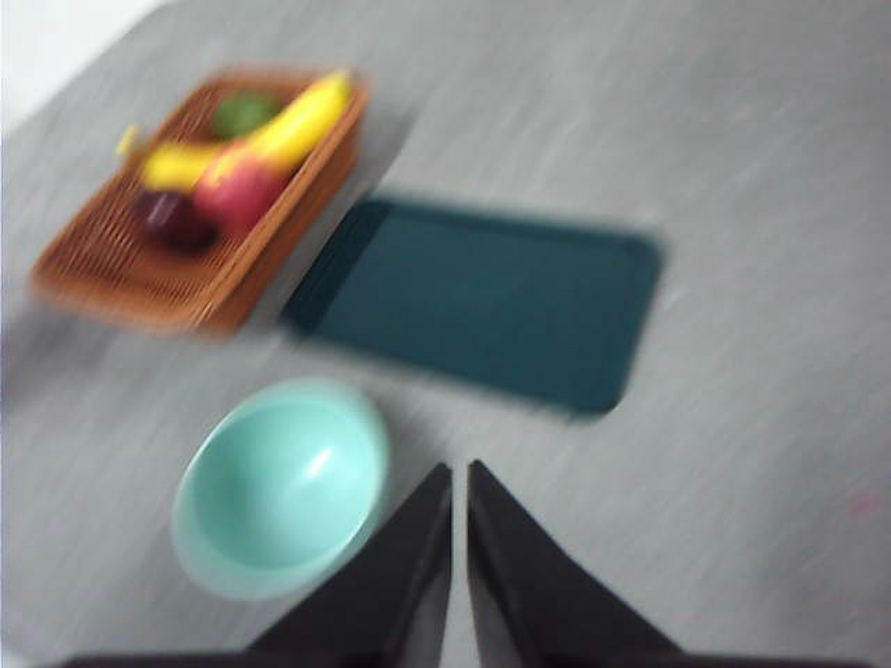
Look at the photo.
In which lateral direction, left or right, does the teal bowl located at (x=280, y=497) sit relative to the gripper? Confirmed: left.
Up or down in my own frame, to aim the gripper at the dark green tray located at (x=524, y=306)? Shift down.
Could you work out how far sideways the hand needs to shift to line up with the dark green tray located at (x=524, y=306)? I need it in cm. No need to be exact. My estimate is 5 centimeters to the right.
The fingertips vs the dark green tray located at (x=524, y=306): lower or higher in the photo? In the photo, the fingertips appear lower than the dark green tray located at (x=524, y=306).
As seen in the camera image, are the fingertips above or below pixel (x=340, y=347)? The fingertips appear below pixel (x=340, y=347) in the camera image.
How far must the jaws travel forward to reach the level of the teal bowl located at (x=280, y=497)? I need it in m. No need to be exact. Around 0.24 meters forward.
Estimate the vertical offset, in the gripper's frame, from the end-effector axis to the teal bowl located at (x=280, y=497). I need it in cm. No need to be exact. The gripper should go 17 centimeters down.
